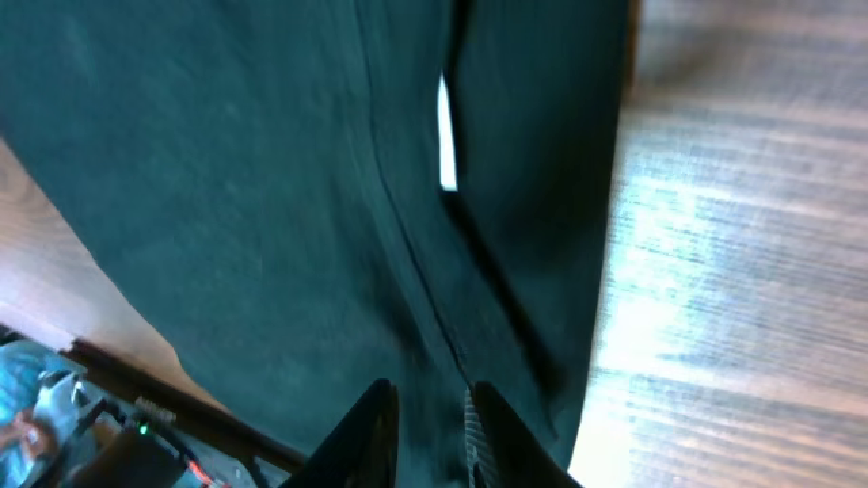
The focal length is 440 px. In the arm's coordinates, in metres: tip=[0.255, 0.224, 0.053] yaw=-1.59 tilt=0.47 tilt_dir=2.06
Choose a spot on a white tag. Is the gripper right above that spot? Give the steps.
White tag: pixel (445, 133)
Where the gripper would land: (508, 246)
Offset right in the picture ≈ -0.023 m
Offset up in the picture ≈ 0.035 m
Picture right, in the arm's axes = (cos(yaw), sin(yaw)) = (cos(-1.59), sin(-1.59)) = (-0.019, -1.000)
Picture up, in the arm's axes = (-sin(yaw), cos(yaw)) = (1.000, -0.019)
Move = offset right × picture right + offset up × picture up = -0.023 × (-0.019, -1.000) + 0.035 × (1.000, -0.019) = (0.035, 0.022) m
New position = tip + move = (0.255, 0.224) + (0.035, 0.022) = (0.290, 0.246) m
Distance to move = √(0.035² + 0.022²) = 0.041 m
Lined up (within 0.02 m)? 0.041 ≥ 0.02, so no
